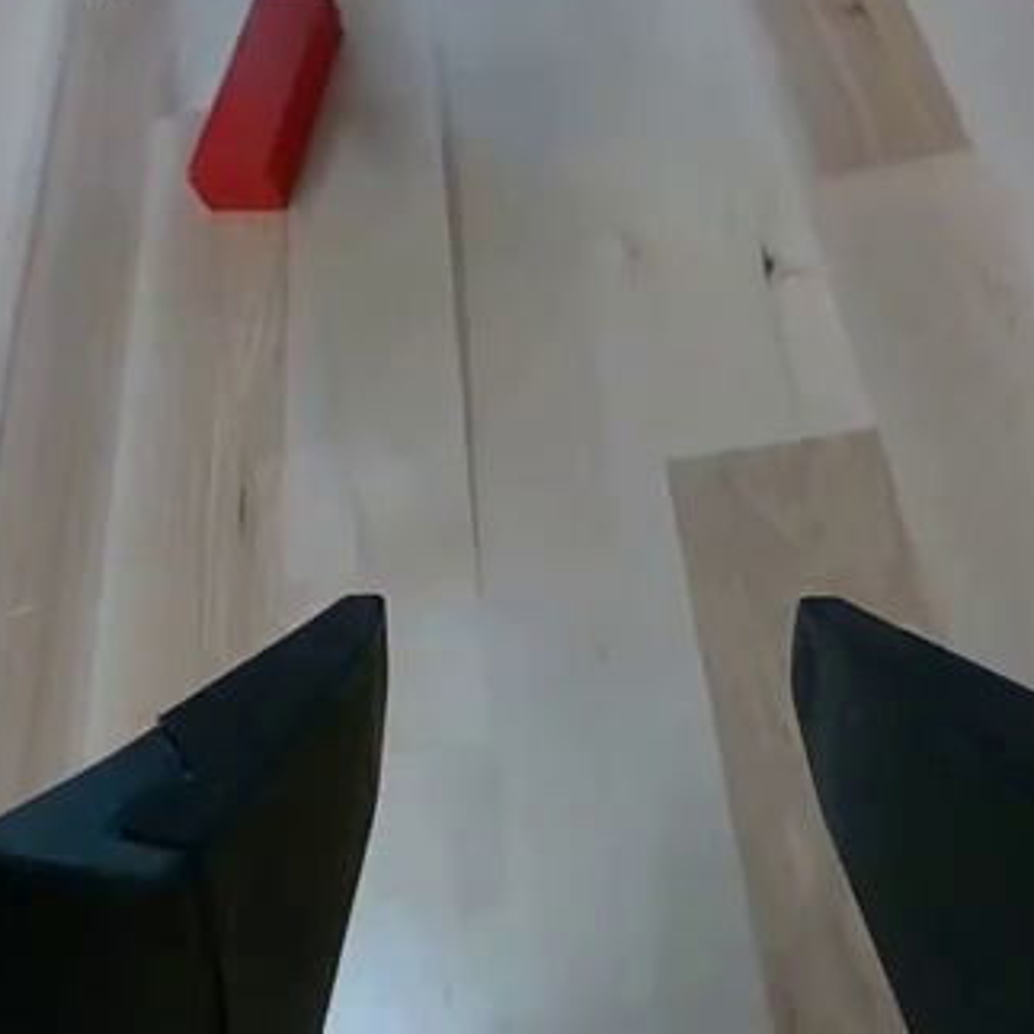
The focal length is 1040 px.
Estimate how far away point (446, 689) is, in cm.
21.1
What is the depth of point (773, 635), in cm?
20.5
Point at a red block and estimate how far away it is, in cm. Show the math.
Location: (276, 78)
Opposite edges: (223, 84), (317, 114)
Size in pixels = sqrt((317 - 223)**2 + (114 - 84)**2) = 99 px
Real size ~ 2.7 cm
Depth = focal length * real size / size in pixels = 1040 * 2.7 / 99 = 28.4 cm
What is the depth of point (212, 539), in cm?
23.8
